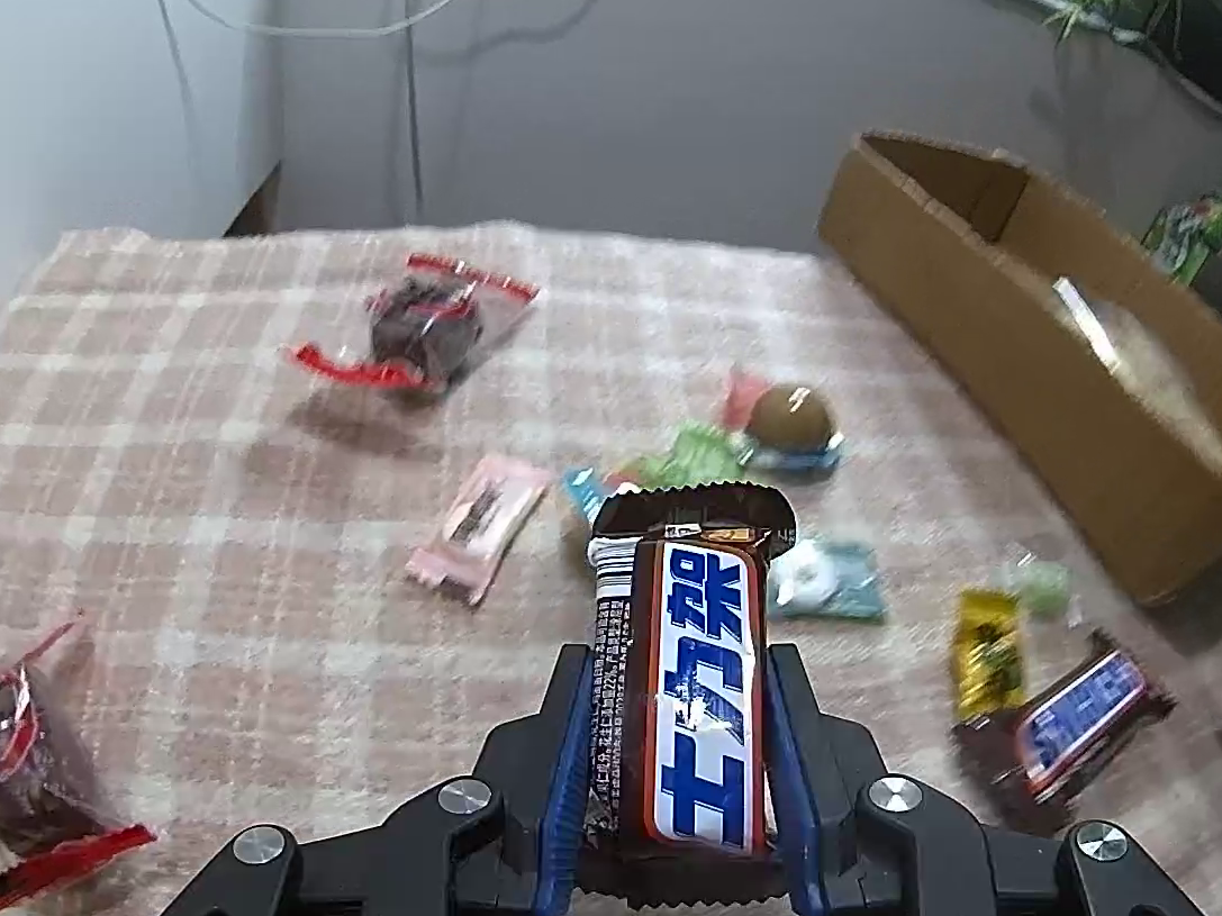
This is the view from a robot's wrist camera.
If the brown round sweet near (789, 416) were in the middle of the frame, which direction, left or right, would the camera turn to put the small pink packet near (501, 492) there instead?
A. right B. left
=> B
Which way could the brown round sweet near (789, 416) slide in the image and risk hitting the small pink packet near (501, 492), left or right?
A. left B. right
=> A
